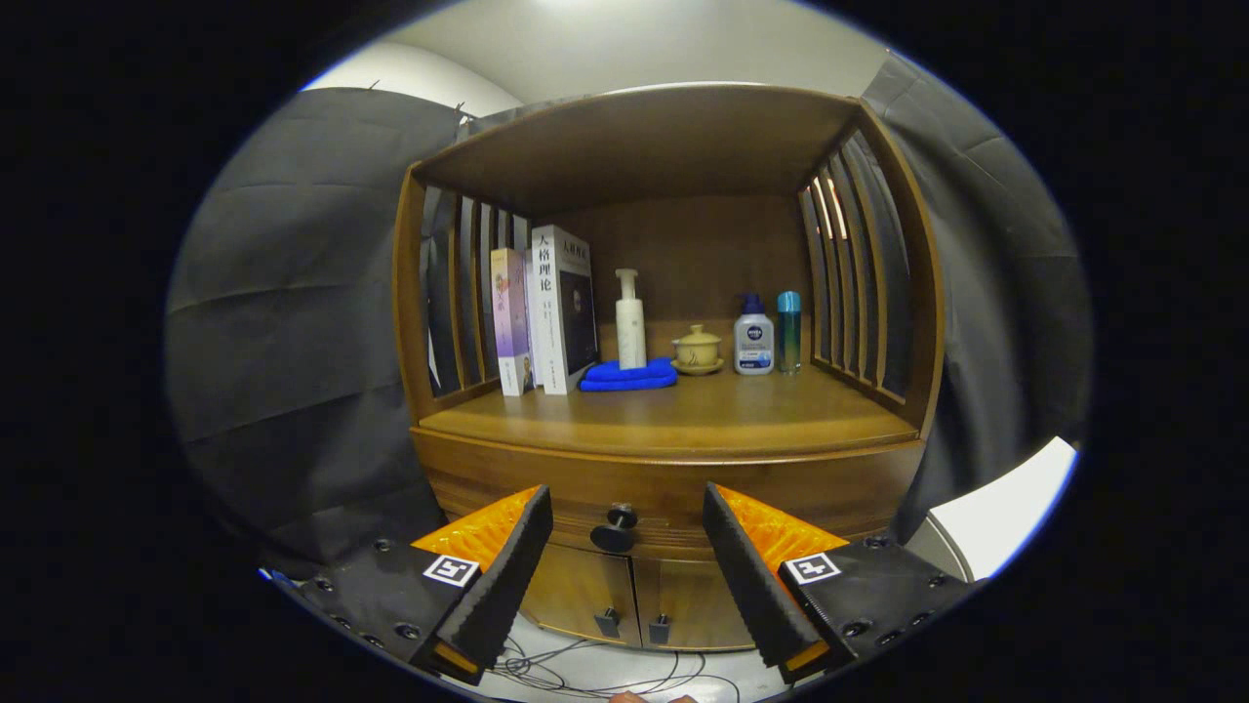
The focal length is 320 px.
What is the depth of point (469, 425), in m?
0.320
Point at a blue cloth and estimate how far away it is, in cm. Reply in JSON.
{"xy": [605, 377], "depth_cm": 44.9}
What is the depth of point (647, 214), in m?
0.551
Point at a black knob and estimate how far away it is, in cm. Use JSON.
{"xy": [609, 535], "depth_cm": 24.3}
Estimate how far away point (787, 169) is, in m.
0.362
